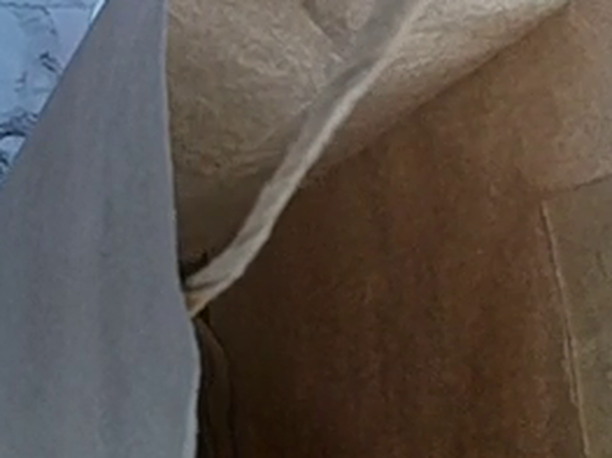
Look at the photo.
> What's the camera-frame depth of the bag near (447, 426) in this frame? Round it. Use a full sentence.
The bag near (447, 426) sits 9 inches from the camera.
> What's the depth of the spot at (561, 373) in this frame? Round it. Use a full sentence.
The spot at (561, 373) sits 8 inches from the camera.
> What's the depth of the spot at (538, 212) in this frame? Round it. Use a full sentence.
The spot at (538, 212) sits 8 inches from the camera.
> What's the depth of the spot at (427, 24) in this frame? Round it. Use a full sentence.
The spot at (427, 24) sits 7 inches from the camera.
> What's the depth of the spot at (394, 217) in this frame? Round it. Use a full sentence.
The spot at (394, 217) sits 10 inches from the camera.
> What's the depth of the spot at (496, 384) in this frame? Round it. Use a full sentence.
The spot at (496, 384) sits 8 inches from the camera.
